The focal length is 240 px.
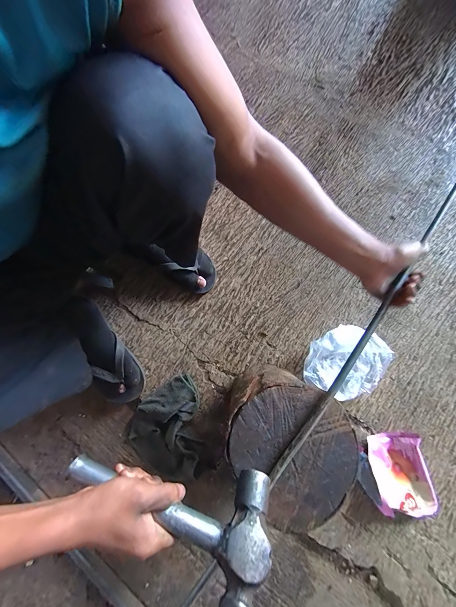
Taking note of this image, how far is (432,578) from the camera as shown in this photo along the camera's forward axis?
1.608ft

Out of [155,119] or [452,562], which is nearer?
[155,119]

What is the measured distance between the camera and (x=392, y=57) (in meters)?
0.760

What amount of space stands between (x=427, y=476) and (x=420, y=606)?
0.240 meters

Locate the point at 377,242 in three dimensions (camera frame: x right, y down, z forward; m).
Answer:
(0.223, -0.091, 0.365)

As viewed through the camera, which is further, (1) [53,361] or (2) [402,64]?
(2) [402,64]

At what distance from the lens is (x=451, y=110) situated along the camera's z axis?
2.380ft

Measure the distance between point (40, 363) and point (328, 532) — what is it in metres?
0.629

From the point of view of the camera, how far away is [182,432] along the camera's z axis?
0.510m

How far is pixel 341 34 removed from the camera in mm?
790

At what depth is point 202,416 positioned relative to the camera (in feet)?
1.801

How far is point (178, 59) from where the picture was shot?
190 millimetres

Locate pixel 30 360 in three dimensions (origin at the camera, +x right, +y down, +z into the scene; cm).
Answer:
(-26.2, 7.5, 32.3)

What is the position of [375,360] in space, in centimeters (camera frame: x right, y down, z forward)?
(33.5, 12.9, 55.4)

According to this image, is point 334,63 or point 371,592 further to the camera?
point 334,63

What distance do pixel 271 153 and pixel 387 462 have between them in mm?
635

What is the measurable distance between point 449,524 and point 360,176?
840 millimetres

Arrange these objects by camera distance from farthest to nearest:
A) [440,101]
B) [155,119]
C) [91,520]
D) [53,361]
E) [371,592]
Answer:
[440,101]
[371,592]
[53,361]
[91,520]
[155,119]

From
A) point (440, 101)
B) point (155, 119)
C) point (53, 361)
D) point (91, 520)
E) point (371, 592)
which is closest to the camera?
point (155, 119)

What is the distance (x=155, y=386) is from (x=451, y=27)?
4.742 feet

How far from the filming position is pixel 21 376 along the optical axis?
0.306 m

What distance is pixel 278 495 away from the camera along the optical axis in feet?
1.128

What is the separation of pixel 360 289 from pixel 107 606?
889 mm
